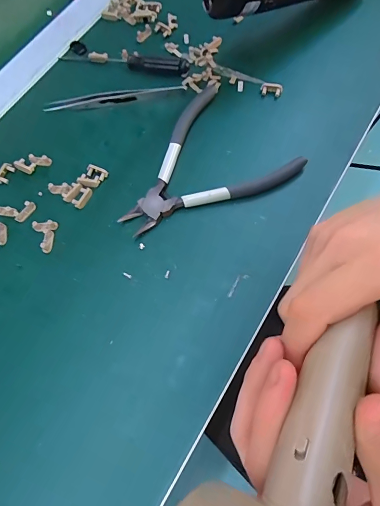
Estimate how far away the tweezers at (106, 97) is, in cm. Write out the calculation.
Opposite edges: (43, 108), (186, 86)
True size parallel to the image plane ≈ 13.5 cm
Apparent size = √((186 − 43)² + (108 − 86)²) = 145 px
Focal length ≈ 340 px
Distance from the camera = focal length × true size / apparent size = 340 × 13.5 / 145 = 31.7 cm
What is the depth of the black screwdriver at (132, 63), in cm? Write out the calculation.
Opposite edges: (60, 59), (189, 65)
True size parallel to the image plane ≈ 12.5 cm
Apparent size = √((189 − 60)² + (65 − 59)²) = 129 px
Distance from the camera = focal length × true size / apparent size = 340 × 12.5 / 129 = 32.9 cm
